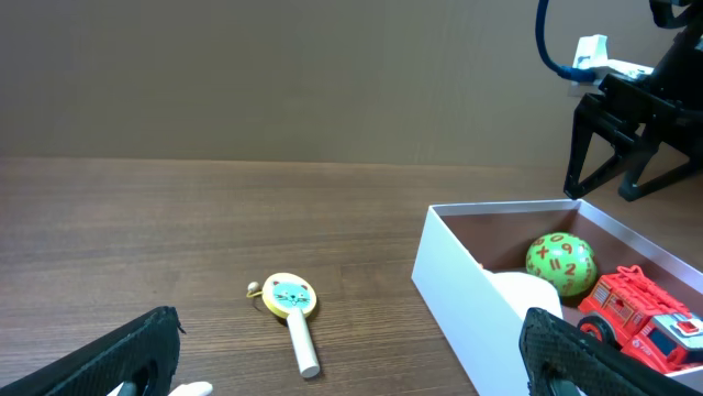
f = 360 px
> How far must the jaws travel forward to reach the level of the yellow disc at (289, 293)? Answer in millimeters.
182 mm
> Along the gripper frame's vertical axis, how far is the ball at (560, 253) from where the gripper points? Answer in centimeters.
down by 13.4 cm
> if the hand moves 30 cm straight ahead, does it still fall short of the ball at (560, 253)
nope
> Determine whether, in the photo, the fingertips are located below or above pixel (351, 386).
above
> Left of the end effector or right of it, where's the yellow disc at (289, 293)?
left
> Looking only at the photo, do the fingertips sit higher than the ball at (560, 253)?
nope
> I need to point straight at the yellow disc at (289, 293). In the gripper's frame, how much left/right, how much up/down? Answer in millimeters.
left by 57 mm, down by 147 mm
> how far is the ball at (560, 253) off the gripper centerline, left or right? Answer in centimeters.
right by 20.9 cm
